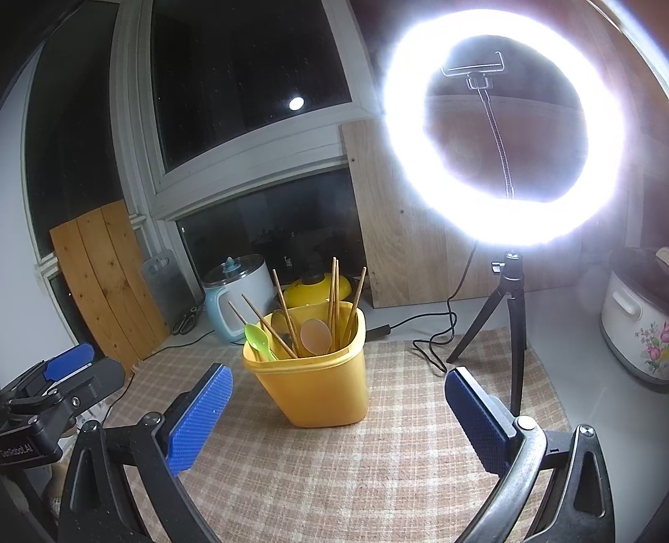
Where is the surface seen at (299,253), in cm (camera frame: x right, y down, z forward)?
(-10.4, -10.2, 70.1)

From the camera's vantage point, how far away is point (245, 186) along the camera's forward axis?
1.908 feet

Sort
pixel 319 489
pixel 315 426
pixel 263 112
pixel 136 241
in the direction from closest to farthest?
pixel 319 489 → pixel 315 426 → pixel 263 112 → pixel 136 241

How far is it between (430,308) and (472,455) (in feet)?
1.139

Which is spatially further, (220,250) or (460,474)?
(220,250)

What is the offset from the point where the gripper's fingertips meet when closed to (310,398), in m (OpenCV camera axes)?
(-0.033, 0.091, 0.157)

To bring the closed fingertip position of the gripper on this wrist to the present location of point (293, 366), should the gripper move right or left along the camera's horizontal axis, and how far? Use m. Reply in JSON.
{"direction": "left", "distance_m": 0.046}

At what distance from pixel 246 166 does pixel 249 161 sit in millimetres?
14

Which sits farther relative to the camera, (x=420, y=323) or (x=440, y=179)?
(x=420, y=323)

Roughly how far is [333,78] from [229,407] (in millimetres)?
709

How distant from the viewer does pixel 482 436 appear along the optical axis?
0.222 feet

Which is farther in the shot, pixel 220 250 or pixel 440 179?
pixel 220 250

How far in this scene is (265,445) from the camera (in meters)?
0.309

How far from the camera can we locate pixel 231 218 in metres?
0.685

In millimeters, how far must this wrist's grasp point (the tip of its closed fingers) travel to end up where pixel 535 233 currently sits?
231

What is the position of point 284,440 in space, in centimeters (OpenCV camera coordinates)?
(-7.4, 21.1, 31.5)

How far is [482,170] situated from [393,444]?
513mm

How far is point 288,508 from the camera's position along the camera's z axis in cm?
21.7

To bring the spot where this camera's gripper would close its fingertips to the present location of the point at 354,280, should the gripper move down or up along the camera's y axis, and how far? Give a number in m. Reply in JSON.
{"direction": "up", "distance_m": 0.060}

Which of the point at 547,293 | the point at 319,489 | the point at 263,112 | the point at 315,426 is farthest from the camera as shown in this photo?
the point at 263,112

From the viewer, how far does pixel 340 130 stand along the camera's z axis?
47.3cm

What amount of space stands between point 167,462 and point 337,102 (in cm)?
63.2

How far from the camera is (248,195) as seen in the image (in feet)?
2.107

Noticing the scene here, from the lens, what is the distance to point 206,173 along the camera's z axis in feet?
1.862

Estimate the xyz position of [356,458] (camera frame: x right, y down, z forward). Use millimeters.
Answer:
(25, 209, 271)

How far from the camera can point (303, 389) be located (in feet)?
0.908

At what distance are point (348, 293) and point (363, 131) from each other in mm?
336
